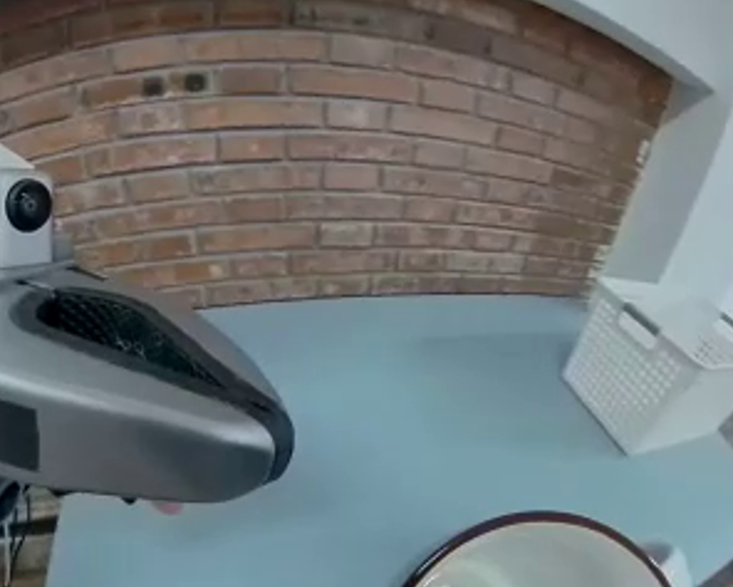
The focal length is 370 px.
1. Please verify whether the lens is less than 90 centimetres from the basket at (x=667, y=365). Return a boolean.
true
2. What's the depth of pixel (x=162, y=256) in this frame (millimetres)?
743 millimetres
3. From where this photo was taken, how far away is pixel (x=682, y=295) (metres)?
0.692 metres
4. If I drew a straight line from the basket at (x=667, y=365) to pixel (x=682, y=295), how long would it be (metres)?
0.363 metres
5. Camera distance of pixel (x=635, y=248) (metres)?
0.959 metres
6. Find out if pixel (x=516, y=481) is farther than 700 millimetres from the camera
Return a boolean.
false
